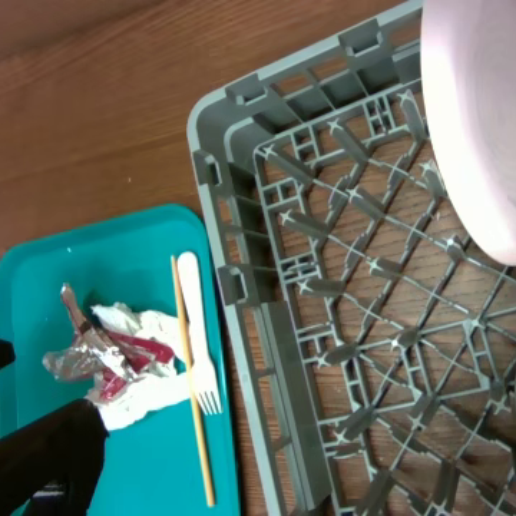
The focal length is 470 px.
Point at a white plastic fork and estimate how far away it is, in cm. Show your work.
Pixel: (188, 265)
Edge pixels: (184, 254), (210, 413)
Size in pixels = sqrt((210 - 184)^2 + (413 - 254)^2) = 161 px
Physical size: about 15.5 cm
Distance from the camera = focal length * physical size / size in pixels = 470 * 15.5 / 161 = 45.2 cm
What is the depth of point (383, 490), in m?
0.361
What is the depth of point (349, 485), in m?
0.387
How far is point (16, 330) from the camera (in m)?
0.544
